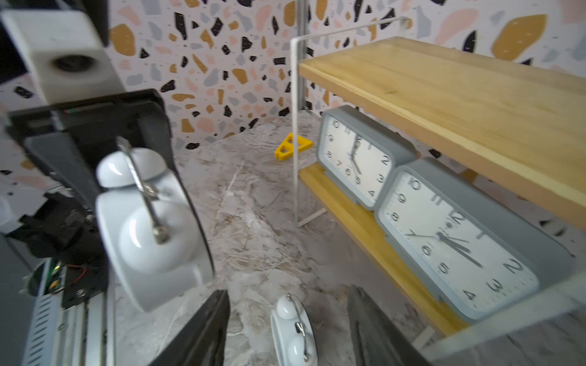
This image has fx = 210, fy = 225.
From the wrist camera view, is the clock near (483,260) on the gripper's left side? No.
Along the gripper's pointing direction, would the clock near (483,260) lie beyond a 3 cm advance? Yes.
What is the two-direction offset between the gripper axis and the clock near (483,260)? Right 17.8 cm, then down 5.7 cm.
